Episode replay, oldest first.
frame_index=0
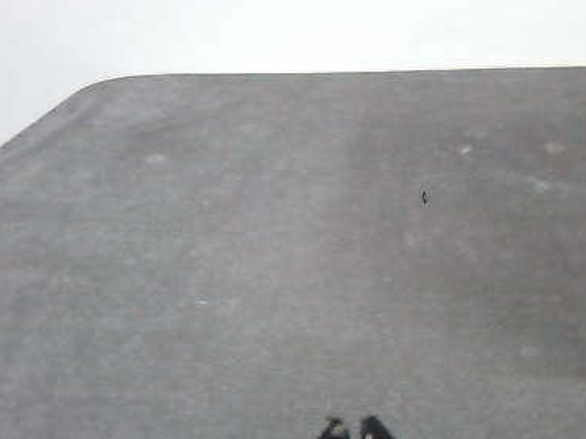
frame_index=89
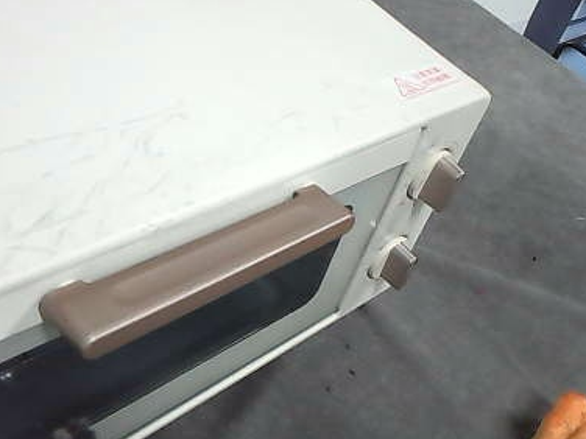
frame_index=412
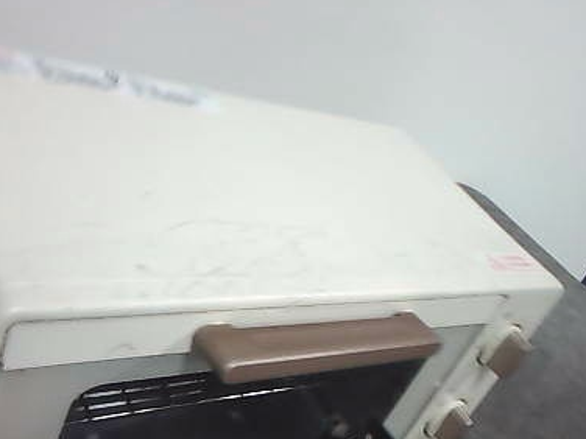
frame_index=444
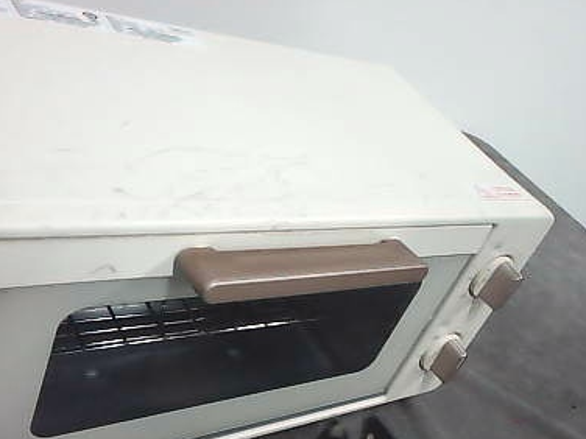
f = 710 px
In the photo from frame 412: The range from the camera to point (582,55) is 46.7 inches.
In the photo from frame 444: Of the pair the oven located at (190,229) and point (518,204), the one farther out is point (518,204).
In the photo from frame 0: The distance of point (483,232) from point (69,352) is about 9.5 inches.
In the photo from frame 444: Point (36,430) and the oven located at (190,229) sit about 5.2 inches from each other.
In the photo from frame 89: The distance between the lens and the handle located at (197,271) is 10.8 inches.
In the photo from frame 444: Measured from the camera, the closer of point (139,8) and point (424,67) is point (139,8).
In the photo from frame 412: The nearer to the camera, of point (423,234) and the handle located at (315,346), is the handle located at (315,346).
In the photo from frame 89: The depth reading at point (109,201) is 10.6 inches.
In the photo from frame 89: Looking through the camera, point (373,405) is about 19.1 inches away.
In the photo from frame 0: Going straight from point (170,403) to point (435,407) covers 4.6 inches.
